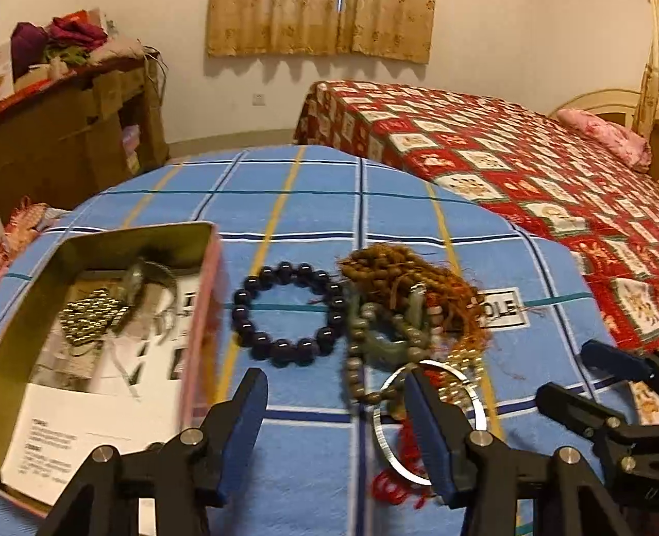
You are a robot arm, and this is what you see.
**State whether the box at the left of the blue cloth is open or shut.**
Open

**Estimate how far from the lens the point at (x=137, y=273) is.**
19.7 centimetres

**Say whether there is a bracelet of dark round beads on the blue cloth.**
Yes, there is.

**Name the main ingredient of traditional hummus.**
Chickpeas

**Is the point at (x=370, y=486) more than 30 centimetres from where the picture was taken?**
no

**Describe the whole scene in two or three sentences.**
Beaded jewellery and a silver-coloured ring lie on a blue striped cloth, next to an open box holding papers and some metallic items. Black gripper fingers reach in from the bottom and right edges. Behind are a bed with a red patterned cover, some cardboard boxes and a short yellowish curtain.

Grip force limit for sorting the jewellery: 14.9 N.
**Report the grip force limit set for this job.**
14.9 N

